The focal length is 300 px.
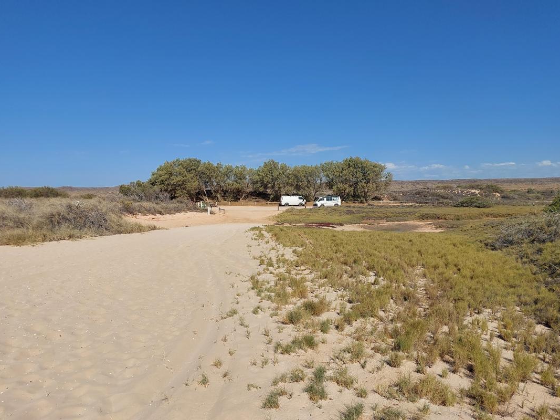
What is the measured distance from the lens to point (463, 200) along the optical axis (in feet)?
146

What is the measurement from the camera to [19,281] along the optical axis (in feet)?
23.7

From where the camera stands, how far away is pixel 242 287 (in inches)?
316

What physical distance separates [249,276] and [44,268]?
19.3ft

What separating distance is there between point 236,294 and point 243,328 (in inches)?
75.9

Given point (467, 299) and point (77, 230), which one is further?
point (77, 230)

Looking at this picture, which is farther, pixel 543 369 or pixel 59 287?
pixel 59 287

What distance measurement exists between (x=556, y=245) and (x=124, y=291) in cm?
1316

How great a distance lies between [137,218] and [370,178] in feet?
134

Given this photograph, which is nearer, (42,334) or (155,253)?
(42,334)

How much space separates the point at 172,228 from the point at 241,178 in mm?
34383

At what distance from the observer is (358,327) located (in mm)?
5332

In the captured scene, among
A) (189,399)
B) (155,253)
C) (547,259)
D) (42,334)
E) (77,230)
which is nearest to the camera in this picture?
(189,399)

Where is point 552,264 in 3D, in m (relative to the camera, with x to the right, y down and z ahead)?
(7.79, 1.56, 8.49)

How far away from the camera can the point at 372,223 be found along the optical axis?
90.8ft

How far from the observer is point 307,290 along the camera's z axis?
7554mm

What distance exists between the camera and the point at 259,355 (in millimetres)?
4501

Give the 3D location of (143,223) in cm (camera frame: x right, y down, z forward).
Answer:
(-1128, 112, 2437)

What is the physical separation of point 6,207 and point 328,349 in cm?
1818

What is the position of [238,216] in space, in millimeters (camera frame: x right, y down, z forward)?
(-4798, 721, 34189)

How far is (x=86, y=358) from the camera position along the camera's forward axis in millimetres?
4368

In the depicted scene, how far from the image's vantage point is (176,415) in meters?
3.31

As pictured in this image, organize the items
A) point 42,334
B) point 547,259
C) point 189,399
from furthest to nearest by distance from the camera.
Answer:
point 547,259 > point 42,334 > point 189,399
